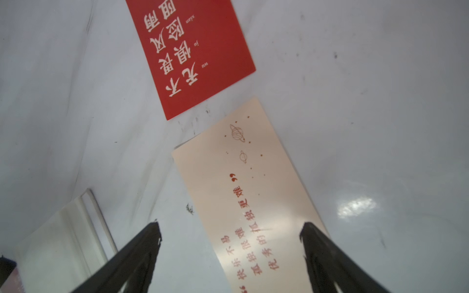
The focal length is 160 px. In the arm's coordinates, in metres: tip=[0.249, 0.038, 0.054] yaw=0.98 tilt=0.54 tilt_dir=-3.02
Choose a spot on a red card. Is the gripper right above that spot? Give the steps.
Red card: at (196, 50)
Spot straight below the gripper: (250, 202)
Error right in the picture ≈ -0.051 m
Error up in the picture ≈ 0.121 m
Picture right, in the arm's axes = (cos(yaw), sin(yaw)) = (cos(0.98), sin(0.98)) = (0.557, 0.830)
Picture up, in the arm's axes = (-sin(yaw), cos(yaw)) = (-0.830, 0.557)
Move = error right × picture right + error up × picture up = -0.051 × (0.557, 0.830) + 0.121 × (-0.830, 0.557) = (-0.129, 0.025) m
Target = tip + move = (0.249, 0.038) + (-0.129, 0.025) = (0.120, 0.063) m
Distance to move = √((-0.129)² + 0.025²) = 0.131 m
Lined up (within 0.02 m)? 0.131 ≥ 0.02, so no
